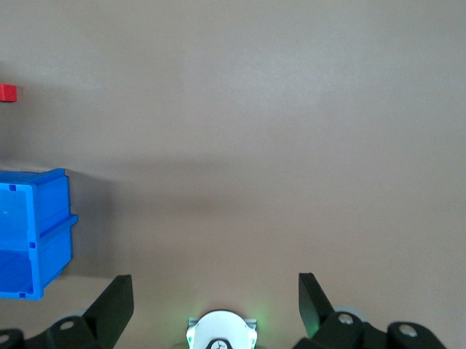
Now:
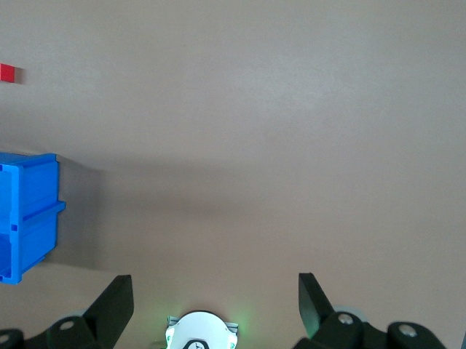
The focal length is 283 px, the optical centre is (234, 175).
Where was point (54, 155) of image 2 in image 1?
[63, 170]
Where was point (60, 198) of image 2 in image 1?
[73, 212]
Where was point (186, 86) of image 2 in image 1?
[188, 91]
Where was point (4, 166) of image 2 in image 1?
[17, 185]
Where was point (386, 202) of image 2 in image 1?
[393, 190]
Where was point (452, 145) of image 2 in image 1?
[455, 128]
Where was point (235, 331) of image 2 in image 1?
[254, 326]
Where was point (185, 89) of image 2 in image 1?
[187, 94]
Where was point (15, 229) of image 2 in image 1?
[33, 246]
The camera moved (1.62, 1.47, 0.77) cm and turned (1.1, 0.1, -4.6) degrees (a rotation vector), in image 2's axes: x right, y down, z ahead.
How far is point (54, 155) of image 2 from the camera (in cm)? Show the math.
In image 1: (63, 170)
Lens distortion: small
Corrected for the turn = (63, 170) rotated by (-1.1, -0.1, 4.6) degrees = (63, 162)
Shift in x = 63 - 54 = 9 px, too small to triangulate
Depth by eye ~ 66.0 cm
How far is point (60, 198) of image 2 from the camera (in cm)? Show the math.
In image 1: (73, 212)
Lens distortion: small
Corrected for the turn = (73, 212) rotated by (-1.1, -0.1, 4.6) degrees = (69, 204)
Shift in x = 69 - 60 = 9 px, too small to triangulate
Depth by eye ~ 68.7 cm
